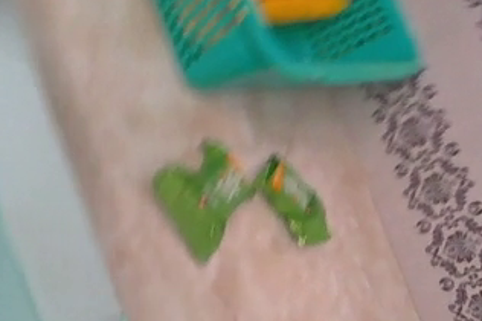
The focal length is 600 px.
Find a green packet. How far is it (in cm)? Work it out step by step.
Location: (299, 205)
Edges: (267, 163), (323, 242)
Span in pixels = √((323 - 267)² + (242 - 163)²) = 97 px
Actual span ≈ 7.8 cm
Depth = focal length · actual span / span in pixels = 600 · 7.8 / 97 = 48.2 cm
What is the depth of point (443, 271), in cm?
58.6
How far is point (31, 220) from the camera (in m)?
0.192
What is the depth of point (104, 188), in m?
0.370
